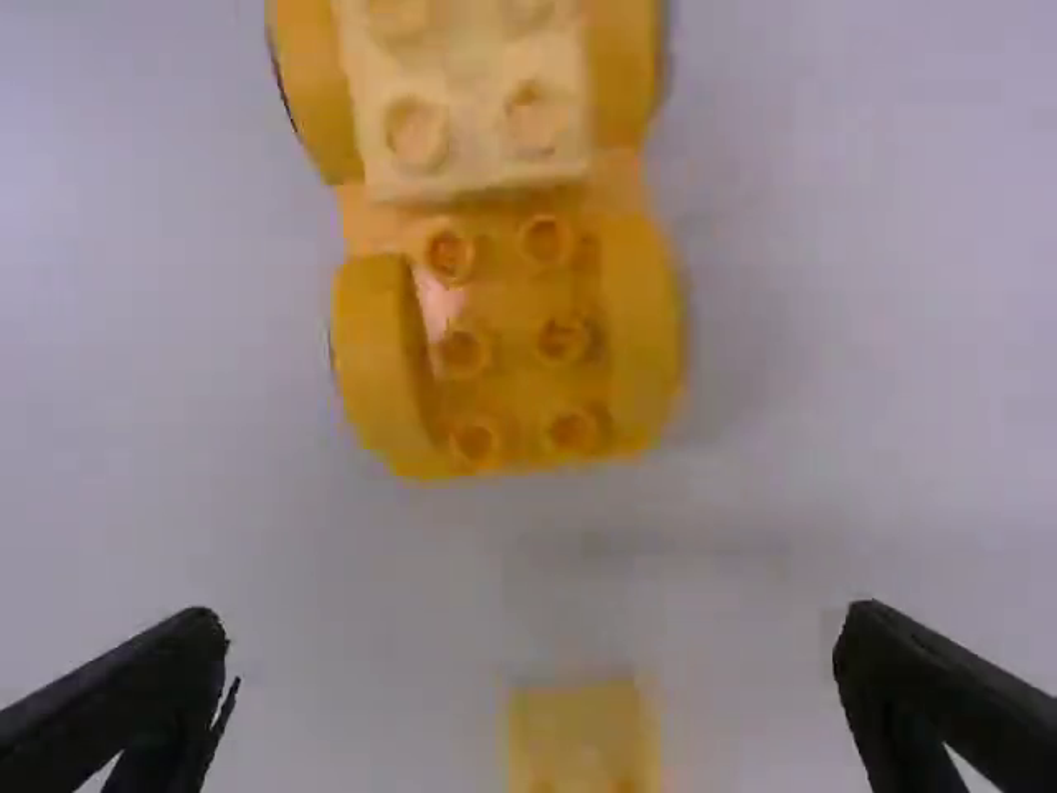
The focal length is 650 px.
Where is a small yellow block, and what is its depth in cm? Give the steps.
Location: (582, 739)
Opposite edges: (509, 736), (654, 736)
Size in pixels = 654 - 509 = 145 px
True size ≈ 3.3 cm
Distance = focal length * true size / size in pixels = 650 * 3.3 / 145 = 14.8 cm
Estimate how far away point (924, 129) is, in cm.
11.6
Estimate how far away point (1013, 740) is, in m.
0.06
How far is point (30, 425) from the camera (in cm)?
13.0
